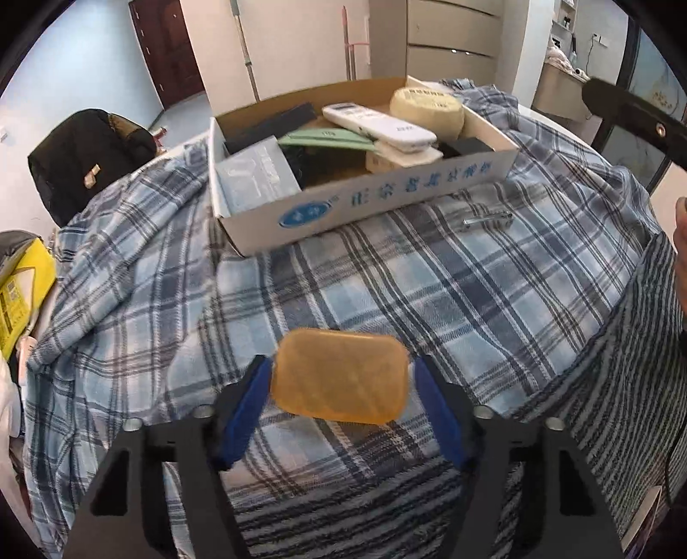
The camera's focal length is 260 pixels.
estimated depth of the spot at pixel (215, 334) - 5.1 in
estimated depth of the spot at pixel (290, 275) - 6.4 in
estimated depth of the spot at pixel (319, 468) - 4.0 in
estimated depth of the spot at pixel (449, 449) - 2.4 in
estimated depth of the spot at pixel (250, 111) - 8.8 in
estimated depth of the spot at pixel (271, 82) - 42.4 in
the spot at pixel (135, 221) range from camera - 7.5 in
